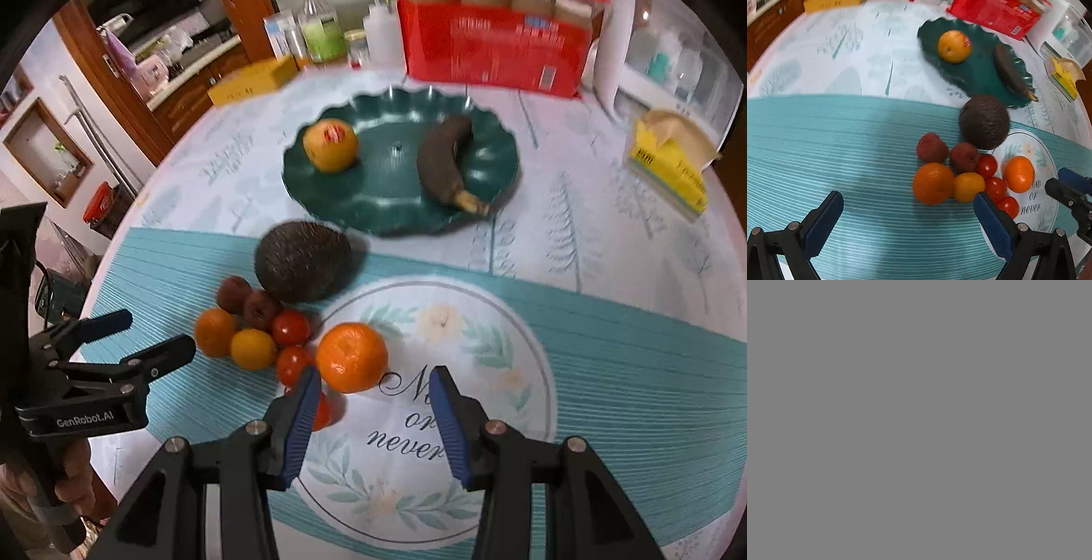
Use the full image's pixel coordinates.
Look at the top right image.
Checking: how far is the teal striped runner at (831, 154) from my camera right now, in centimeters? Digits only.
15.1
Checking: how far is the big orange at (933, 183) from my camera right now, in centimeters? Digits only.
12.8
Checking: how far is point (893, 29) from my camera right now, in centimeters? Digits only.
25.2
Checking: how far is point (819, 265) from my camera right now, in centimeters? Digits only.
10.3
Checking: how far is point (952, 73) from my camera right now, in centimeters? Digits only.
20.3
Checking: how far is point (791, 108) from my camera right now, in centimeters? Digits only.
15.9
